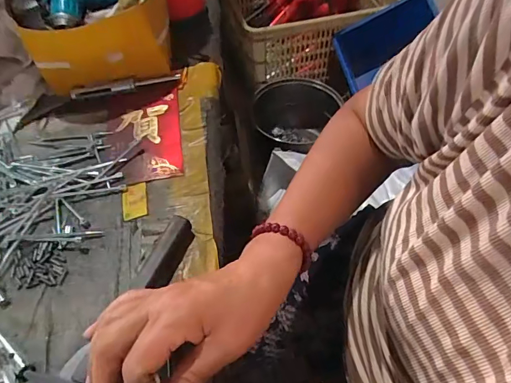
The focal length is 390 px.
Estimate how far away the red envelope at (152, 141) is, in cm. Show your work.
Edge pixels: (172, 89), (172, 177)
Real span: about 10.3 cm
Span in pixels = 177 - 89 = 88 px
Distance from the camera = focal length * real span / span in pixels = 390 * 10.3 / 88 = 45.6 cm
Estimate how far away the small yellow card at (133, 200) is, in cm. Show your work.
Edge pixels: (134, 184), (134, 220)
Real span: about 3.7 cm
Span in pixels = 220 - 184 = 36 px
Distance from the camera = focal length * real span / span in pixels = 390 * 3.7 / 36 = 40.1 cm
